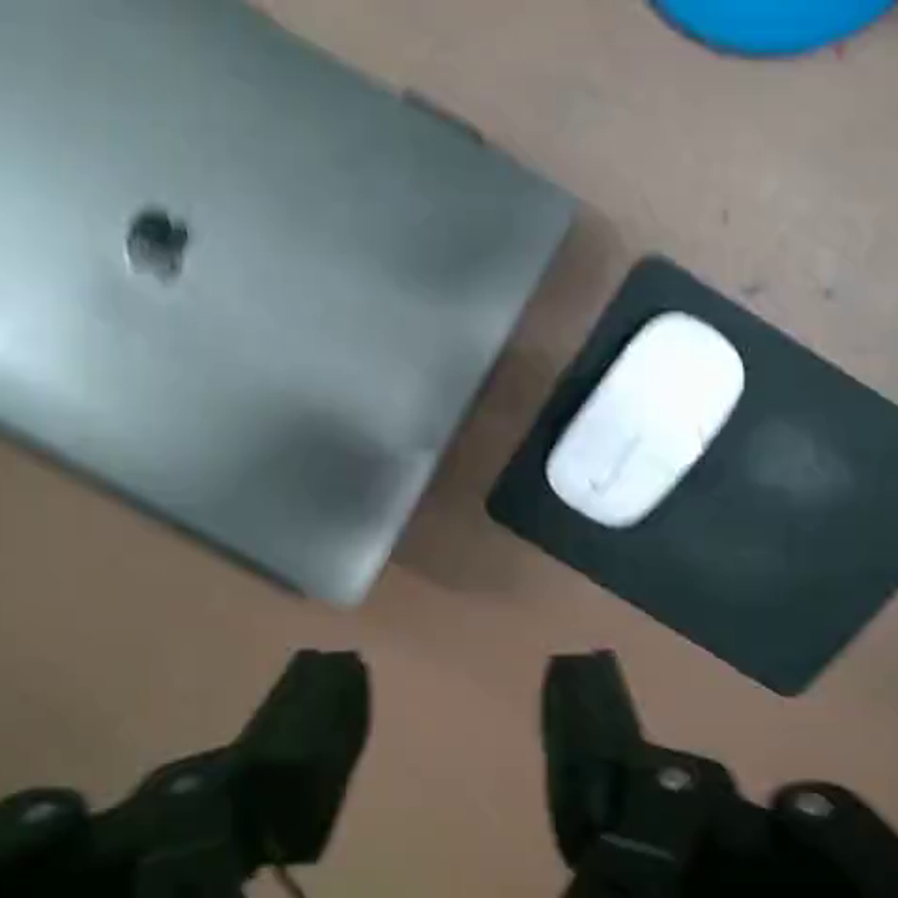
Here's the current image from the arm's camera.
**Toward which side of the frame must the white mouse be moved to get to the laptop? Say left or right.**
left

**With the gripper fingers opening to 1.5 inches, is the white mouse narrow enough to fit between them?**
no

